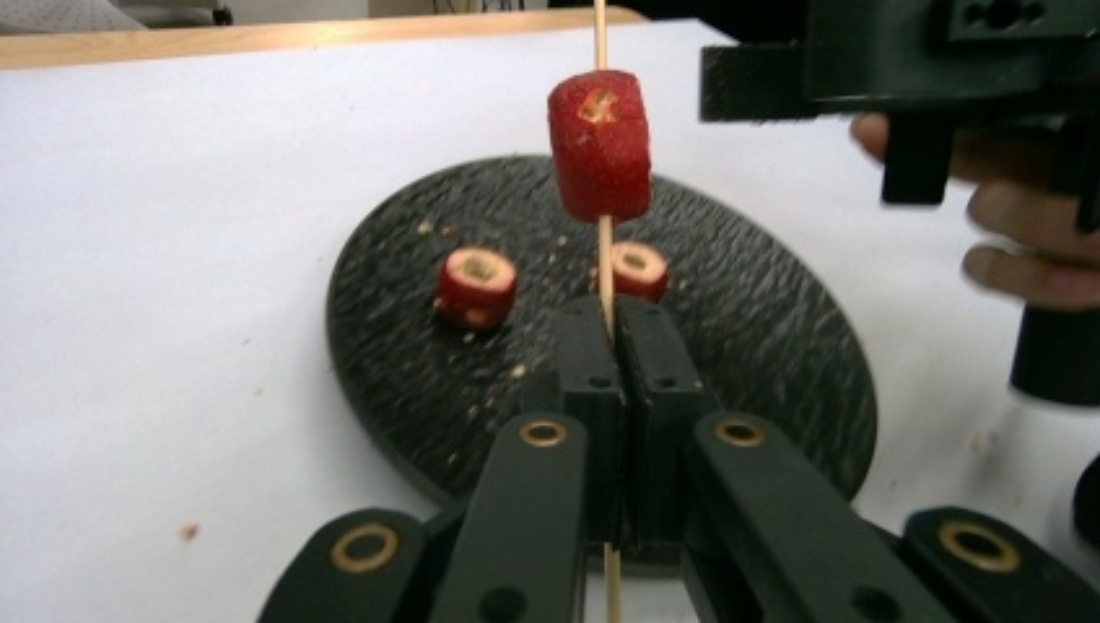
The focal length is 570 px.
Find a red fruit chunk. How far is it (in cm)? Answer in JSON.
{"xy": [597, 110], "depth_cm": 8.8}
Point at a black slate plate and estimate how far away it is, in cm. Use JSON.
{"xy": [429, 375], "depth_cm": 18.8}
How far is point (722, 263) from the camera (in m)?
0.265
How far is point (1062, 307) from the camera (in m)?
0.174
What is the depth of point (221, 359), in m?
0.193
